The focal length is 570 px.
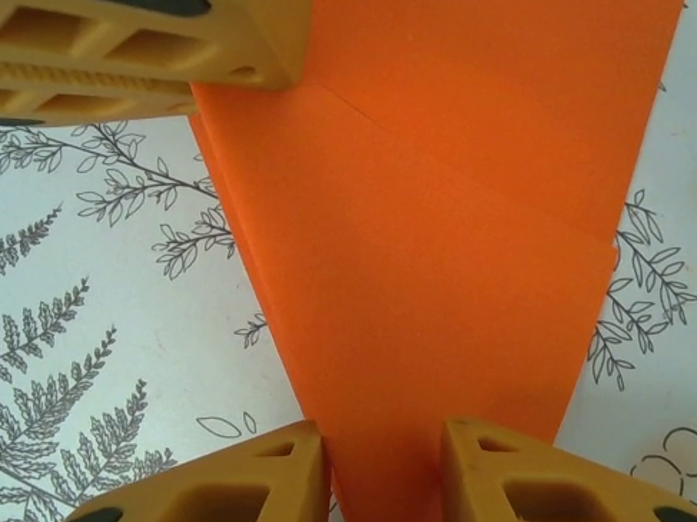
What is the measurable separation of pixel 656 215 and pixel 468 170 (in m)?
0.039

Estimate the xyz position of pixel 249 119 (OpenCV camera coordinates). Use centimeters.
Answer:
(-1.7, -2.5, 9.8)

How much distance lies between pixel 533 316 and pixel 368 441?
3.8 centimetres

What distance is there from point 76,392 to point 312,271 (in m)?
0.059

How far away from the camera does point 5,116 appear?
0.079 meters

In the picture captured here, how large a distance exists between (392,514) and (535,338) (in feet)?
0.134

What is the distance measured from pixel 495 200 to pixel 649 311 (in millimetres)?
37

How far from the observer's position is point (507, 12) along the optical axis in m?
0.111

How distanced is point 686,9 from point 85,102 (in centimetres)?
11.9

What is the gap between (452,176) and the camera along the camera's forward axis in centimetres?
10.6

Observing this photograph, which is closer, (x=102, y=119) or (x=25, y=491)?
(x=102, y=119)

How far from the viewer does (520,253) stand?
10.5cm

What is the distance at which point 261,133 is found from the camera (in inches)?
3.90

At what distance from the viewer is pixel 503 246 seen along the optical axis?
10.5cm

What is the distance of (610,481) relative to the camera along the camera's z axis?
70 mm

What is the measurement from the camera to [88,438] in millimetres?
119

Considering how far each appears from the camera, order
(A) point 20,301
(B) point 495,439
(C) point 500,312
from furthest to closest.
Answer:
(A) point 20,301 → (C) point 500,312 → (B) point 495,439

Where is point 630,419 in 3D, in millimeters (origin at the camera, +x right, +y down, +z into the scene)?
(53, 30, 103)

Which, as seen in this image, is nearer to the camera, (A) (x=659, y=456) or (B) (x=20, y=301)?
(A) (x=659, y=456)

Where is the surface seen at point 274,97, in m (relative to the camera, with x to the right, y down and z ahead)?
(-0.013, -0.029, 0.100)

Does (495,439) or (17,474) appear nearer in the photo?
(495,439)

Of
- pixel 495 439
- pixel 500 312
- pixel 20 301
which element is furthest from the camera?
pixel 20 301

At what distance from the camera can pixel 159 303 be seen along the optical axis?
121 mm
